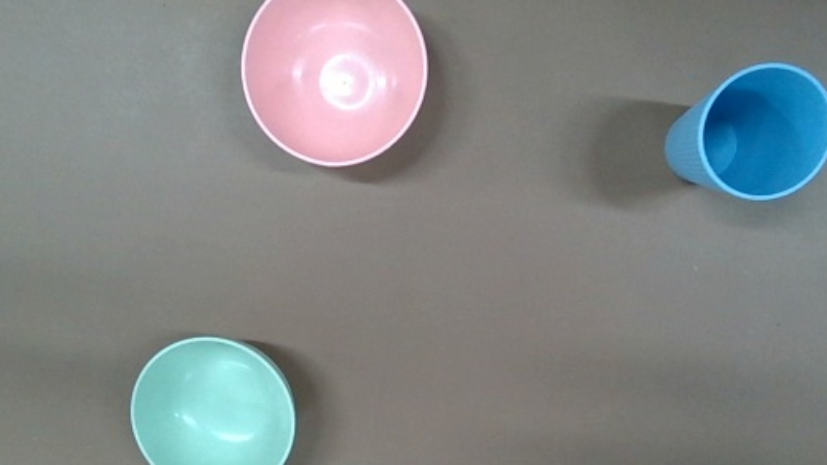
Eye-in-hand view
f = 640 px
> Taking the pink bowl at (333, 50) as the reference point, is the blue cup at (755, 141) to the right or to the left in the picture?
(A) right
(B) left
(A) right
> Is the pink bowl at (333, 50) too broad to fit between fingers with a 0.086 m opening?
(A) No
(B) Yes
(B) Yes
> In this photo, which way must the pink bowl at (333, 50) travel vertically to reach the blue cup: up or down?
(A) up
(B) down
(B) down
